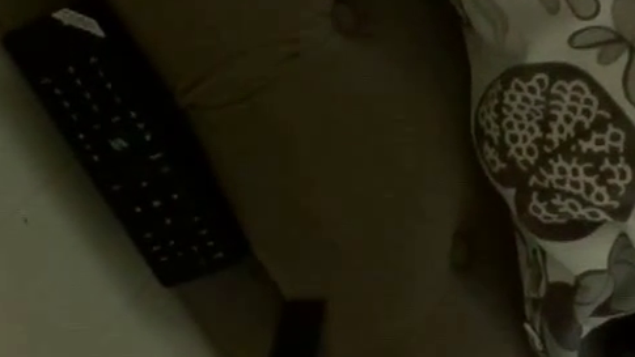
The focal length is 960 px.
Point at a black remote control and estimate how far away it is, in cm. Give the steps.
Pixel: (127, 147)
Edge pixels: (50, 15), (218, 271)
Size in the image = √((218 - 50)² + (271 - 15)²) = 306 px
Physical size ≈ 15.8 cm
Distance from the camera = focal length · physical size / size in the image = 960 · 15.8 / 306 = 49.6 cm
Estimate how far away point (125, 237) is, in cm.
57.1
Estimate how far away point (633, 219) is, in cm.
50.8
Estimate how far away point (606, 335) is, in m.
0.662
